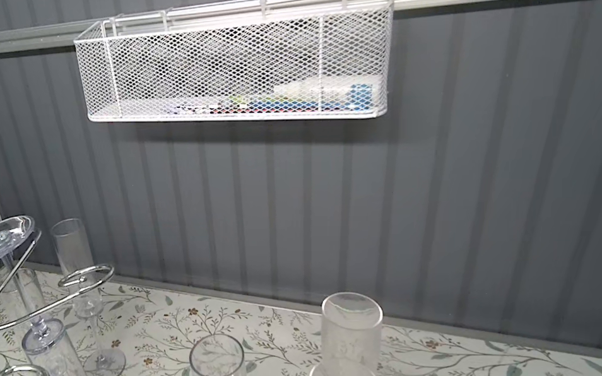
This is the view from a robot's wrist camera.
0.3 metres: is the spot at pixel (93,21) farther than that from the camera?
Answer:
yes
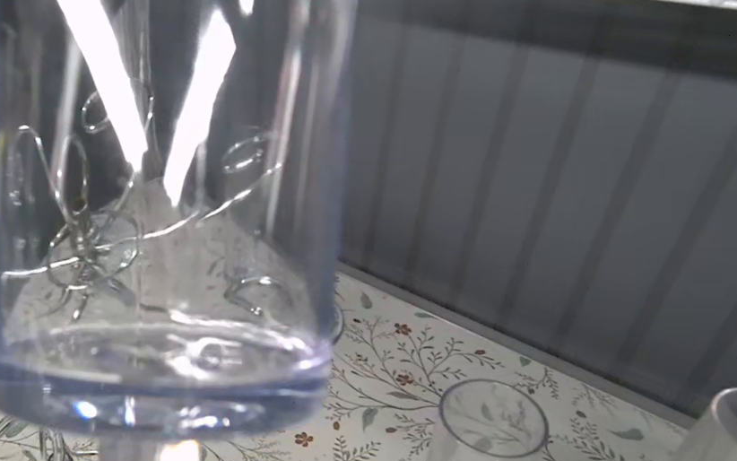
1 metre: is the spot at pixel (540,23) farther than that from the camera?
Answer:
no
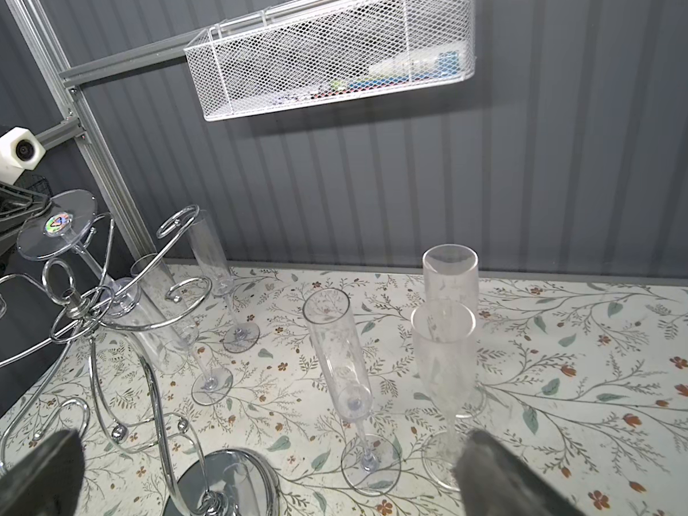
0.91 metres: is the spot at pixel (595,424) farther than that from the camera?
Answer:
no
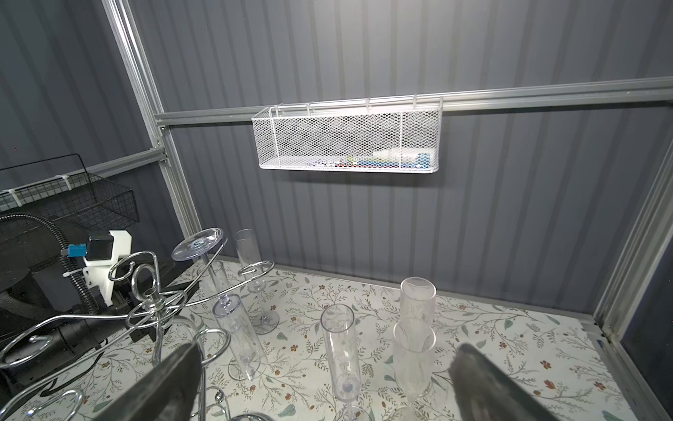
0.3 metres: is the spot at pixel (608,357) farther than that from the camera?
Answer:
yes
